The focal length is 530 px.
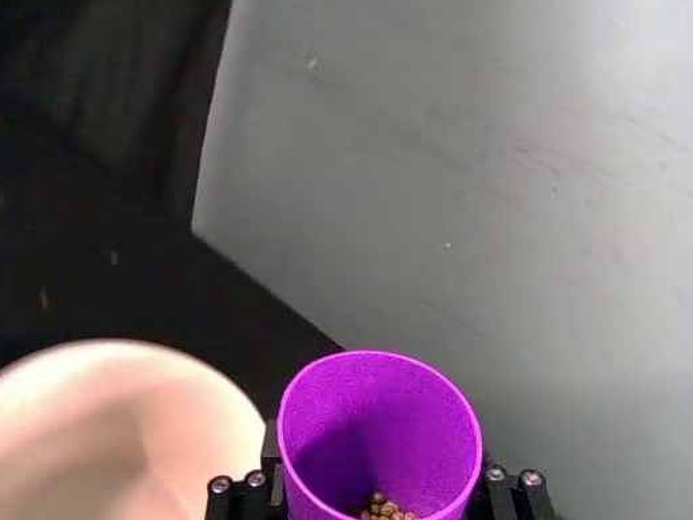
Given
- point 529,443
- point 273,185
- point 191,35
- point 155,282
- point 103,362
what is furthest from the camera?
point 273,185

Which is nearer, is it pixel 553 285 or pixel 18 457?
pixel 18 457

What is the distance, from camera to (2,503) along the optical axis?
23.3cm

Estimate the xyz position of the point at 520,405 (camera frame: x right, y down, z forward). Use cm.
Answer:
(23.8, 20.0, 73.2)

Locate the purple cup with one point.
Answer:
[378, 452]

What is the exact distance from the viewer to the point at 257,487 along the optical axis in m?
0.137

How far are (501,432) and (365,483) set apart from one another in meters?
0.643

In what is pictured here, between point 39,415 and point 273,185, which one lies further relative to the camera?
point 273,185

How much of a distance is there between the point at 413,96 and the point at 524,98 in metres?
0.152

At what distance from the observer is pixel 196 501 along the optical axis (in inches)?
11.36

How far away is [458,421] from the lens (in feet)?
0.494

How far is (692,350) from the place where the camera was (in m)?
0.607

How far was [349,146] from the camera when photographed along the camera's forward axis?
80.0cm

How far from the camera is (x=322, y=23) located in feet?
2.590

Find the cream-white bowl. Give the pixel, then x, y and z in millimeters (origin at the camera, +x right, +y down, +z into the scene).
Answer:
(82, 452), at (-143, 104, 282)

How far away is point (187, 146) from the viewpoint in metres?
0.844

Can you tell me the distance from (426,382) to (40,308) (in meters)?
0.358

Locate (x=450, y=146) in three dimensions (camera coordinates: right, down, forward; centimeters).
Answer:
(14.1, -15.5, 71.4)

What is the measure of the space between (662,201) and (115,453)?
598 millimetres
